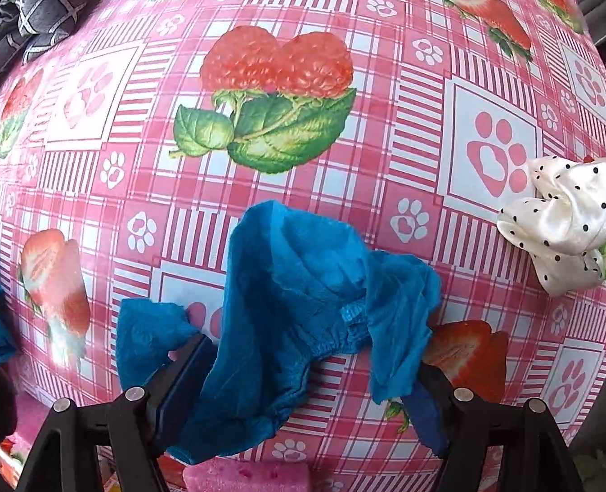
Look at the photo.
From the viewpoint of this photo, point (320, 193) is 11.6 centimeters away.
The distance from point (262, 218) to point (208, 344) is 5.7 centimeters.
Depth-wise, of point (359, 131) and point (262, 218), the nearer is point (262, 218).
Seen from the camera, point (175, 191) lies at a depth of 11.7 centimeters.
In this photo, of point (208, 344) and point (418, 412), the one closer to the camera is point (418, 412).
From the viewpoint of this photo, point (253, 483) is 9.9 centimeters away.
